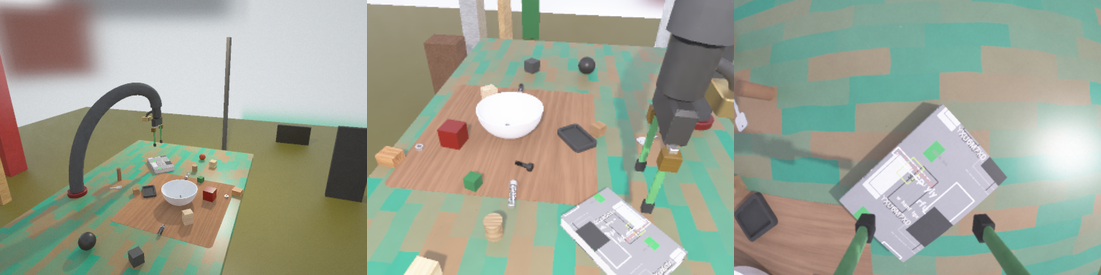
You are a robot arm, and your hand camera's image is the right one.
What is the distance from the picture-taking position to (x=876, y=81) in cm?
26.6

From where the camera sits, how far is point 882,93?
0.874 feet

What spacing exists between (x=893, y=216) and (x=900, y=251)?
5.2 cm

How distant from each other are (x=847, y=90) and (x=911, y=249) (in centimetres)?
22.0

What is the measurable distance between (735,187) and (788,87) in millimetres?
187

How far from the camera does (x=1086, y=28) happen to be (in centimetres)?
24.9

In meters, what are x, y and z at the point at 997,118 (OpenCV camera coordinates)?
(0.102, -0.024, 0.263)

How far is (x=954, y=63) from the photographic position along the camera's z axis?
261mm

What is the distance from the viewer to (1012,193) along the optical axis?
0.880 ft

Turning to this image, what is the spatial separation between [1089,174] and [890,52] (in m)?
0.35

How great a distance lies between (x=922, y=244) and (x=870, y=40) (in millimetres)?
272

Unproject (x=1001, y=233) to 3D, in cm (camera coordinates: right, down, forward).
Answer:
(11.9, 13.6, 27.2)

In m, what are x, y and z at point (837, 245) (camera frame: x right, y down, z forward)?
(-0.116, 0.160, 0.280)

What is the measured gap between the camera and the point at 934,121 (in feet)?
0.80

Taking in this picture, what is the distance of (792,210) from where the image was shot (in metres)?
0.28

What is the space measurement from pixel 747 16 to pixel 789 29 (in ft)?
0.42

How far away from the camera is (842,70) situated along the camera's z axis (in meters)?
0.27

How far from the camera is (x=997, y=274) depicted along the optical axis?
276 millimetres
